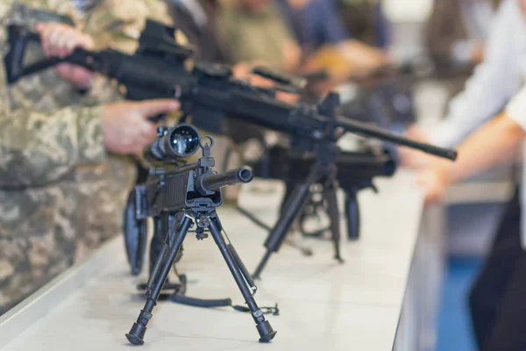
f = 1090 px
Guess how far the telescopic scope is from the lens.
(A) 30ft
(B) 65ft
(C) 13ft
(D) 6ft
D
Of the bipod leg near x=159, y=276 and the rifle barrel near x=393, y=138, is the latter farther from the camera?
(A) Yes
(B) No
A
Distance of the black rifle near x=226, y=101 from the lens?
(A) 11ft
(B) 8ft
B
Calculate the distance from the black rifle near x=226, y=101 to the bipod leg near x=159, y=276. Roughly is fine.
2ft
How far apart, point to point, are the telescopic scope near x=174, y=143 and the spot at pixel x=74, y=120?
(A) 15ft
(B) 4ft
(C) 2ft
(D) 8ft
C
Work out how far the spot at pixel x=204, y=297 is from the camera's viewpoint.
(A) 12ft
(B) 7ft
B
